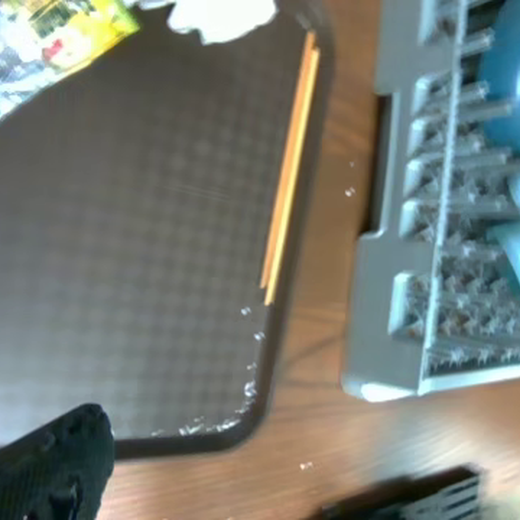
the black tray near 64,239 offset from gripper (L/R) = Left: 7.0 inches
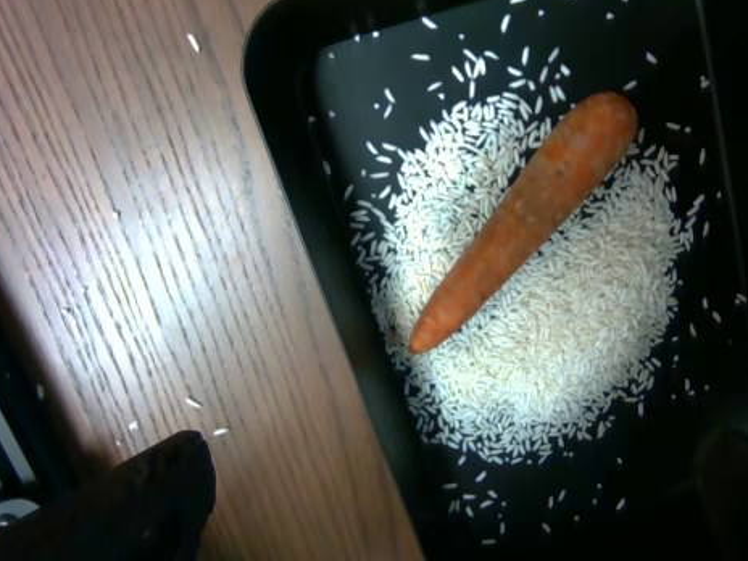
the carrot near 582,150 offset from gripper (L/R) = Right: 1.9 inches
